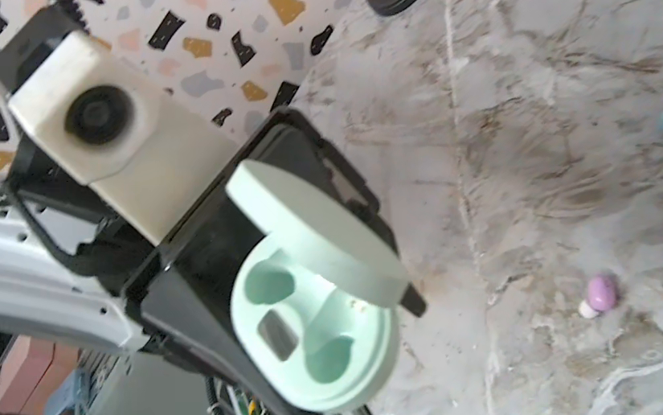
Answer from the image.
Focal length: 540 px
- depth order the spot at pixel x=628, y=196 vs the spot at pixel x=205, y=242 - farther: the spot at pixel x=628, y=196
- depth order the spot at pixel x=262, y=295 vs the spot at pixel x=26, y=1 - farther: the spot at pixel x=26, y=1
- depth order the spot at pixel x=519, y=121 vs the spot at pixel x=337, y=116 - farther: the spot at pixel x=337, y=116
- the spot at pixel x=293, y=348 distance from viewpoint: 15.5 centimetres
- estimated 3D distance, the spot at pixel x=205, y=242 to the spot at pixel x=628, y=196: 29.6 centimetres
